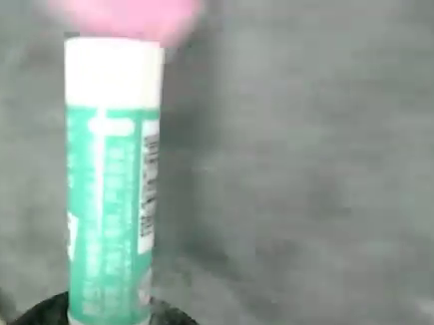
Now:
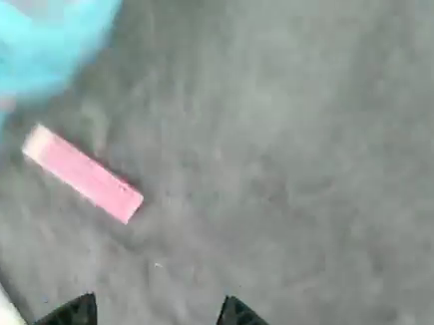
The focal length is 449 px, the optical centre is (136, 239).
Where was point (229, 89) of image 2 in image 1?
out of view
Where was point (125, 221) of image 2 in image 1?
hidden
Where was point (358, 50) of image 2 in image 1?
out of view
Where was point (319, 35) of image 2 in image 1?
out of view
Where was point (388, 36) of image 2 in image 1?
out of view
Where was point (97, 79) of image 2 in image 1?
out of view
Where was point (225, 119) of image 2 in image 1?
out of view
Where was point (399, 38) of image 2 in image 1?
out of view
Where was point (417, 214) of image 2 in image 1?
out of view
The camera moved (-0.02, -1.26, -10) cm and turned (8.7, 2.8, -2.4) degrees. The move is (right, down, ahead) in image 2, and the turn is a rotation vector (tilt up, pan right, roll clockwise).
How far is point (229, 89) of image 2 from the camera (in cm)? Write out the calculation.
Same point in image 1: out of view, so can't triangulate
Depth: about 21.9 cm
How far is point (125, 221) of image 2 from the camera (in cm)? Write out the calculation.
Same point in image 1: hidden, so can't triangulate
Depth: about 22.3 cm
